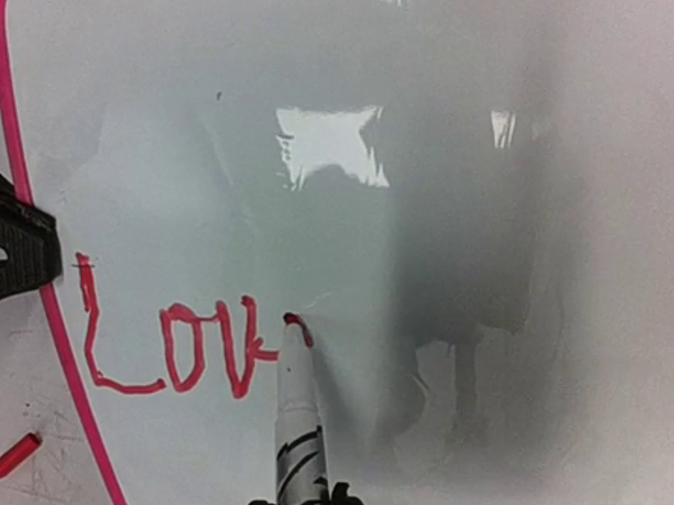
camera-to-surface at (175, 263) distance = 13.8 centimetres.
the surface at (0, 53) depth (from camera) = 12.5 centimetres.
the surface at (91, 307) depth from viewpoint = 14.9 centimetres.
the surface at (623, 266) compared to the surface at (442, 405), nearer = The surface at (623, 266).
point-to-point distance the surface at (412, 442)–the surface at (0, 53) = 16.7 centimetres.
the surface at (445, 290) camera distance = 12.7 centimetres.
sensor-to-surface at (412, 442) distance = 14.4 centimetres.
